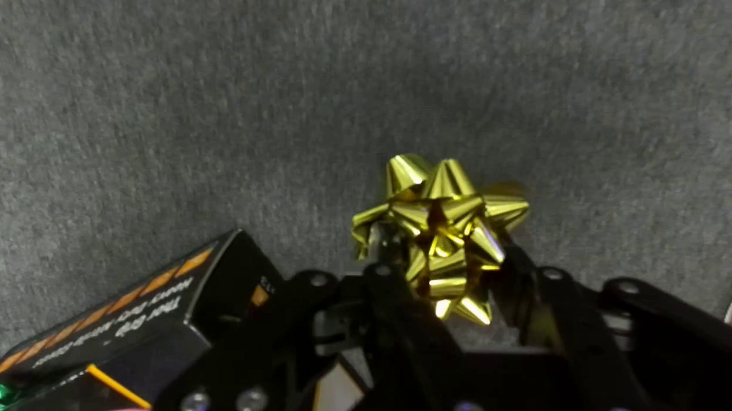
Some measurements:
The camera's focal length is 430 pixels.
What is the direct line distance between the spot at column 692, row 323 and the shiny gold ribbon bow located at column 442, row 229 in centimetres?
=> My estimate is 7.4 centimetres.
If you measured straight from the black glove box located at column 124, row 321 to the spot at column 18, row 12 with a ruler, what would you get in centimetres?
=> It's about 10.9 centimetres.
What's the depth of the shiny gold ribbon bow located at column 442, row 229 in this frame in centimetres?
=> 15.4 centimetres or so.
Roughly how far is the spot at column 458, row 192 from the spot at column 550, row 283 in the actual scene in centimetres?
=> It's about 4.5 centimetres.
